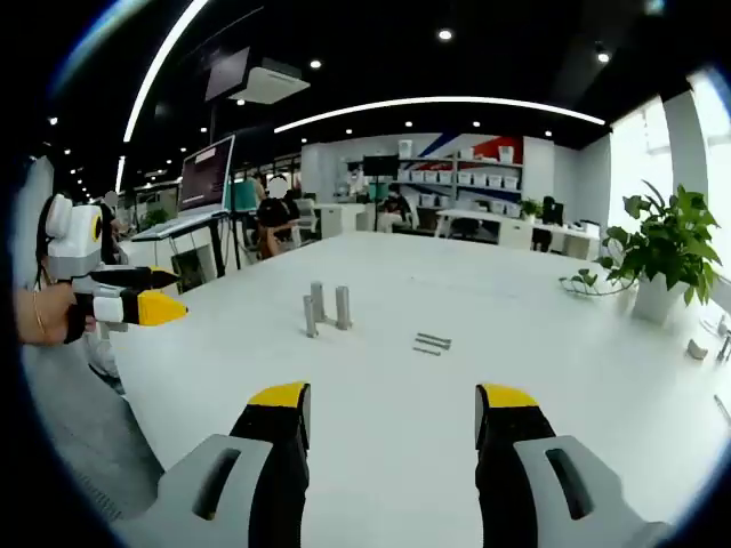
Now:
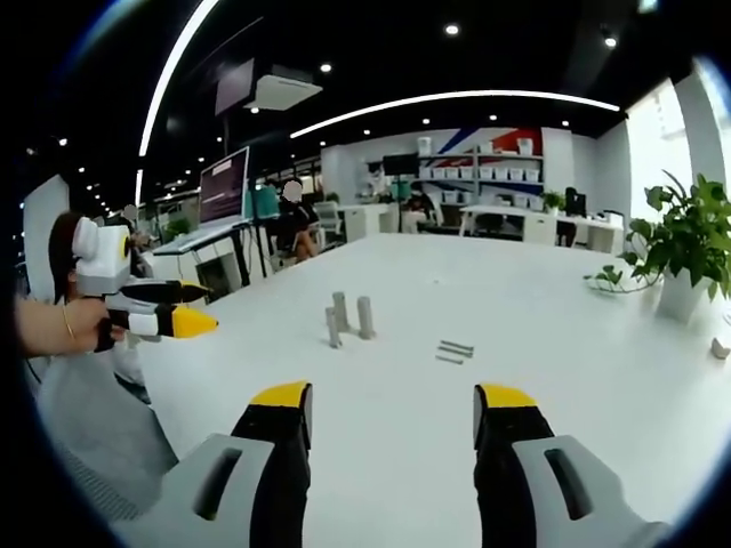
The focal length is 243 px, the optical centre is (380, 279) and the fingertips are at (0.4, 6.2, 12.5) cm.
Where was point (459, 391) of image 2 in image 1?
[438, 382]
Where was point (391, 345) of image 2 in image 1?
[368, 336]
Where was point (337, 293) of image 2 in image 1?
[315, 283]
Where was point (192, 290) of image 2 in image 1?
[163, 276]
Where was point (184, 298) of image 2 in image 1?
[154, 284]
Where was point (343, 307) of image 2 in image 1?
[320, 297]
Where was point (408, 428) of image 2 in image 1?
[389, 417]
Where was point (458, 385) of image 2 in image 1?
[437, 376]
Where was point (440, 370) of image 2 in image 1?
[418, 362]
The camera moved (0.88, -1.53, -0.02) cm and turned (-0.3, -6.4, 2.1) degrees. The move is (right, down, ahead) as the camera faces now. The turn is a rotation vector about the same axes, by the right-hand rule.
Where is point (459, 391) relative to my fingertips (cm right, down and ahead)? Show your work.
In image 1: (438, 382)
Lens distortion: too large to triangulate
Depth by eye ≈ 24.7 cm
Right of the camera ≈ 9.1 cm
Down from the camera ≈ 12.9 cm
From the fingertips = (right, down, depth) - fingertips = (9.1, 12.9, 24.7) - (0.4, 6.2, 12.5) = (8.7, 6.7, 12.2) cm
Is that point where the fingertips would close? no
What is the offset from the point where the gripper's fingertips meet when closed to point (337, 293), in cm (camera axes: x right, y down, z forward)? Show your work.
In image 1: (315, 283)
Lens distortion: small
Corrected for the turn = (315, 283) rotated by (0.3, 6.4, -2.1) degrees = (344, 283)
Disparity in y = 283 - 293 = -10 px
Pixels from centre = 283 - 279 = 4 px
Depth = (focal length · move down - pixels from centre · move ahead) / disparity = (243 · (-1.53) - 4 · (-0.02)) / (-10) = (-371.79 - (-0.08)) / (-10) = -371.71 / (-10) = 37.2 cm
Right of the camera ≈ -6.7 cm
Down from the camera ≈ 2.3 cm
From the fingertips = (right, down, depth) - fingertips = (-6.7, 2.3, 37.2) - (0.4, 6.2, 12.5) = (-7.1, -3.9, 24.7) cm
Is that point where the fingertips would close? no
